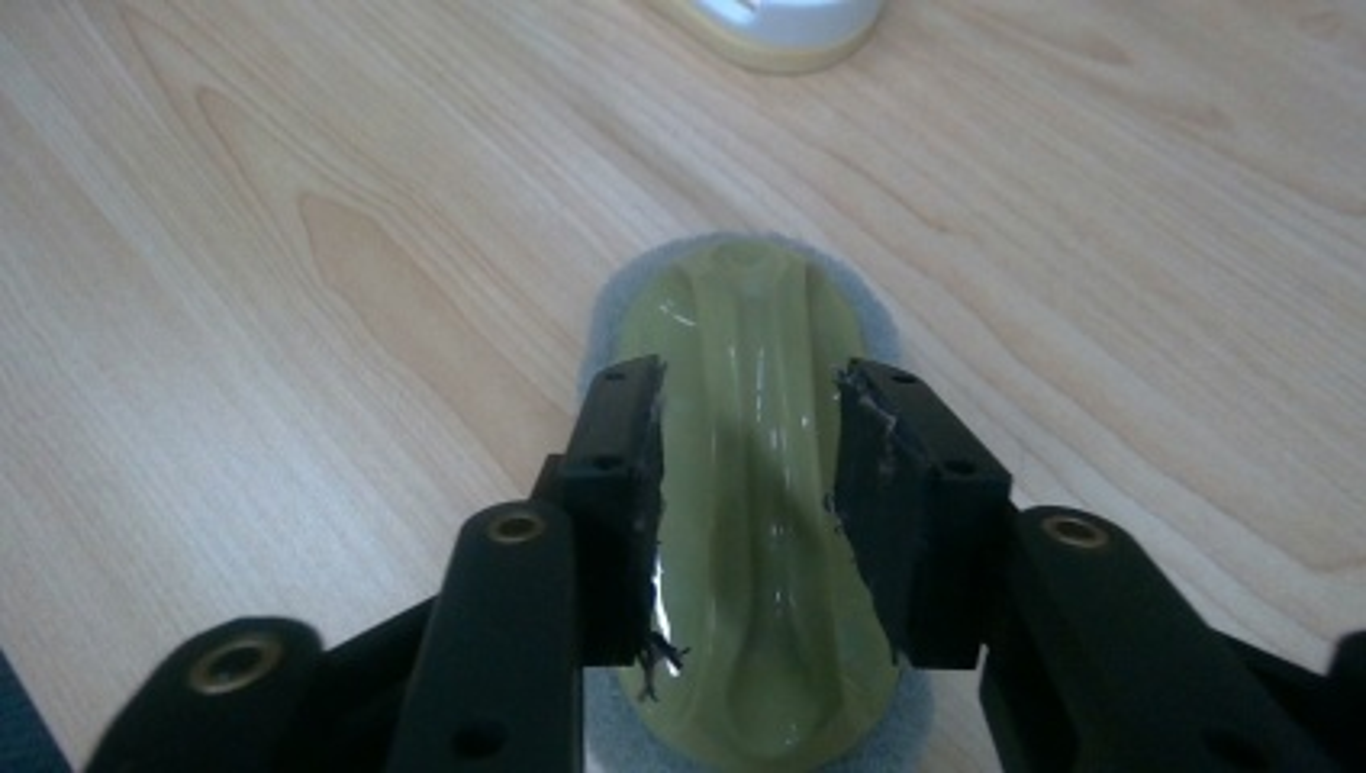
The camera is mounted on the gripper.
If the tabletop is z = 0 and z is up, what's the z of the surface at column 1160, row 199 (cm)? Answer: 0.0 cm.
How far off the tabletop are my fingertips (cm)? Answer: 7.2 cm.
